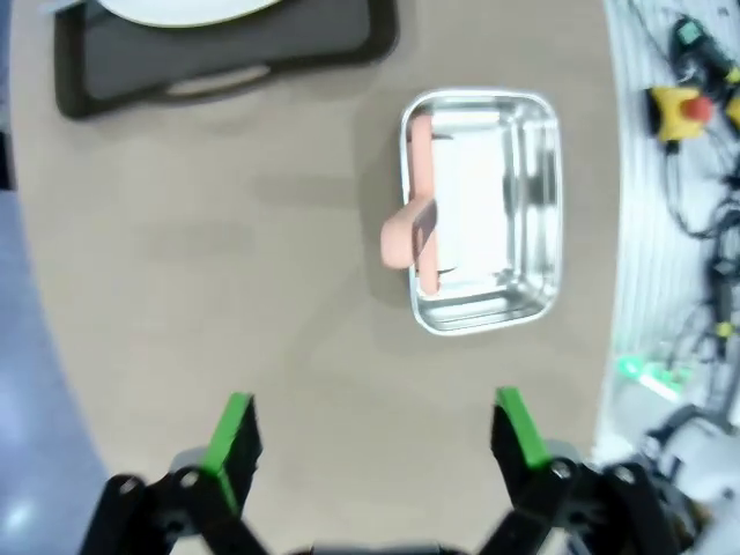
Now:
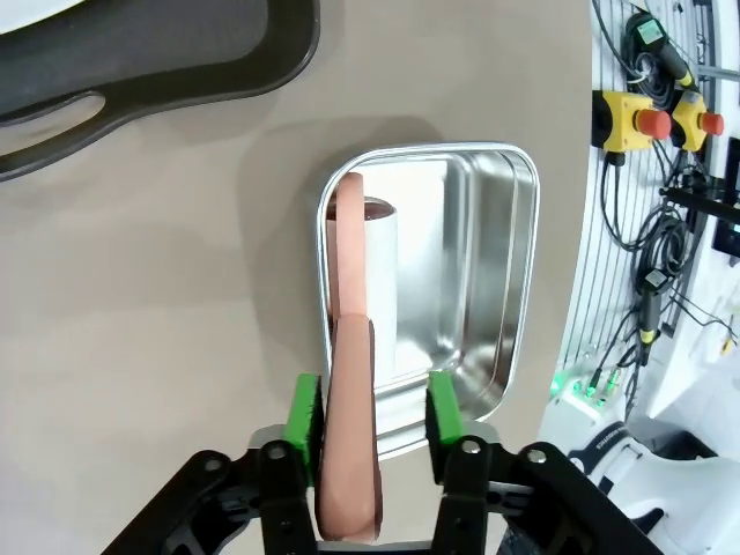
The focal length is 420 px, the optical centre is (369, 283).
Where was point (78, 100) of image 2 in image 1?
[250, 67]
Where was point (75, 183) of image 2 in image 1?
[245, 119]
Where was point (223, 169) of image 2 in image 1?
[345, 117]
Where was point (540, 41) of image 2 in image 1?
[565, 34]
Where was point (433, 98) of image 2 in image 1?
[485, 76]
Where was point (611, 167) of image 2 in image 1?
[669, 157]
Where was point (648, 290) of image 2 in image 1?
[717, 279]
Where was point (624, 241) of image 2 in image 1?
[690, 230]
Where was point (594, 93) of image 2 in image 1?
[646, 91]
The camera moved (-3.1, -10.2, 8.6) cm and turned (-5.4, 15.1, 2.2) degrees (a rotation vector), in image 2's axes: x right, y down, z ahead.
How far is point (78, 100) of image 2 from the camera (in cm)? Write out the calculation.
Same point in image 1: (250, 67)
Lens distortion: too large to triangulate
Depth by eye: about 15.6 cm
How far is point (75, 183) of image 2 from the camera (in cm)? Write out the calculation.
Same point in image 1: (245, 119)
Lens distortion: too large to triangulate
Depth by eye: about 17.3 cm
